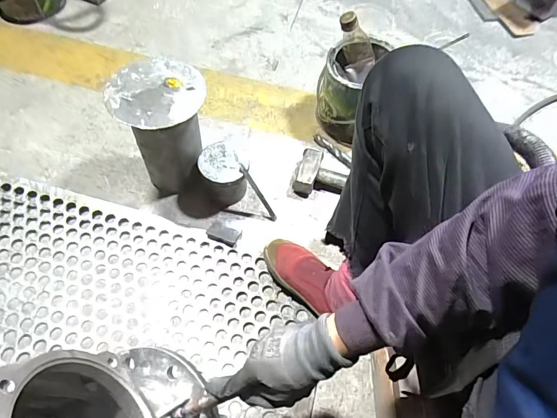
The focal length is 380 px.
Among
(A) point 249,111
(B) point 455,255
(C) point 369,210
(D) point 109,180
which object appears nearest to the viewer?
(B) point 455,255

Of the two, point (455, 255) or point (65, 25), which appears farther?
point (65, 25)

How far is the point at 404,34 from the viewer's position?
3.381 feet

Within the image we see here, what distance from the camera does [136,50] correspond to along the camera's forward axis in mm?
957

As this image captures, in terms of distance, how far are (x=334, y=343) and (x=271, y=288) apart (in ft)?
0.973

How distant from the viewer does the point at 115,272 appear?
26.20 inches

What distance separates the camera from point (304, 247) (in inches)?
27.70

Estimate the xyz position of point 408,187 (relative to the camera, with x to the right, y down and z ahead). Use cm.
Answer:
(13.8, -2.3, 41.0)

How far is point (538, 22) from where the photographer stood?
1.055 m

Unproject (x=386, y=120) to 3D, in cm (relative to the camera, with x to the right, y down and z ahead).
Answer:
(11.5, -9.4, 41.0)

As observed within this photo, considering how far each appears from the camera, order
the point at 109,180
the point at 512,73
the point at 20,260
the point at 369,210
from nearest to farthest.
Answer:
the point at 369,210, the point at 20,260, the point at 109,180, the point at 512,73

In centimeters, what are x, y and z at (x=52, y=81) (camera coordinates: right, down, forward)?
(-51.2, -28.8, 86.1)

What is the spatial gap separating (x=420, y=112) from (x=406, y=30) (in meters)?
0.759

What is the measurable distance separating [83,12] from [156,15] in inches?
7.05

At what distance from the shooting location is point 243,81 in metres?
0.898

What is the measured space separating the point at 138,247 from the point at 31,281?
0.181 metres

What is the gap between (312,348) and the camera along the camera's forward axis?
1.276ft

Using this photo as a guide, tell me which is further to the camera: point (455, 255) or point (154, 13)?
point (154, 13)

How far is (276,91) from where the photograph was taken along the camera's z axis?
89.0cm

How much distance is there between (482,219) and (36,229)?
715 millimetres

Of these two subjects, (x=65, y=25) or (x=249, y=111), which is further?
(x=65, y=25)

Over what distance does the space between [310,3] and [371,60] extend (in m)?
0.392

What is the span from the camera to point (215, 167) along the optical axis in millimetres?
684
